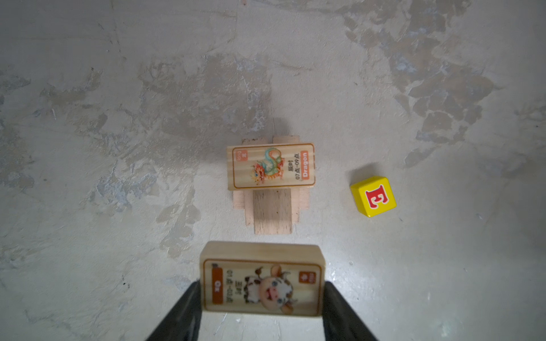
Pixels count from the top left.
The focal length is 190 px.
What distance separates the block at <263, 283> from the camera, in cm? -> approximately 9 centimeters
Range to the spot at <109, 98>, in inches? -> approximately 8 inches
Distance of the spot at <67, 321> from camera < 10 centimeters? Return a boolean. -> false
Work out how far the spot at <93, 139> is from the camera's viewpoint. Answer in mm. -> approximately 211 millimeters
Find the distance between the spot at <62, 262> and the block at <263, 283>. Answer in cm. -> approximately 26 centimeters
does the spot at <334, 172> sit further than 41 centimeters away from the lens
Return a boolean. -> false
